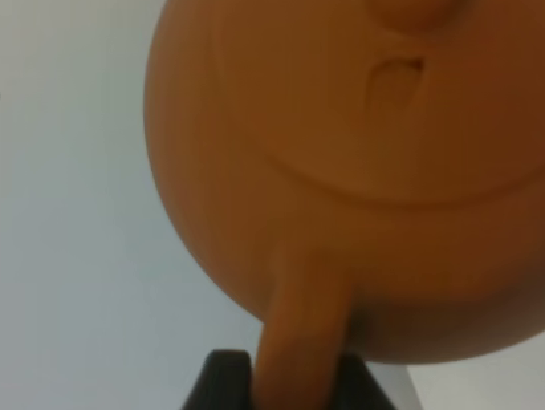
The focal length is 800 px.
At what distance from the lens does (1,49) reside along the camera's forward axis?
336mm

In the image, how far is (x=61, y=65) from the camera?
1.122 feet

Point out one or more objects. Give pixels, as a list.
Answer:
- brown teapot [413,97]

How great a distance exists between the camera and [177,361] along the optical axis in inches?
13.80

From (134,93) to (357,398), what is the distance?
0.880 ft

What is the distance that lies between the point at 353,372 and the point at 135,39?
0.269 metres

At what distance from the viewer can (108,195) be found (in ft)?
1.132

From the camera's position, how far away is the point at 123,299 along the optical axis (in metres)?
0.346

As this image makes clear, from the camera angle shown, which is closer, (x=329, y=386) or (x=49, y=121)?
(x=329, y=386)

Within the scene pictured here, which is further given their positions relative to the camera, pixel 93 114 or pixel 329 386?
pixel 93 114

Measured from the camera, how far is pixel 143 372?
34.8cm

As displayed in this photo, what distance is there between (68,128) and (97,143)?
14 millimetres

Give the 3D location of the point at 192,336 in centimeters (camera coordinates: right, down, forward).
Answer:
(-3.5, 5.7, 35.3)

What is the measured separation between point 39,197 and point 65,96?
0.145 feet

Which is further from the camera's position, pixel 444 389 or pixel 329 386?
pixel 444 389

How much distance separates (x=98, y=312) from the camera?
344 mm

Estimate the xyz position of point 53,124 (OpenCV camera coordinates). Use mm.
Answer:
(-92, -34, 341)

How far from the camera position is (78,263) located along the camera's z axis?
34.2 cm
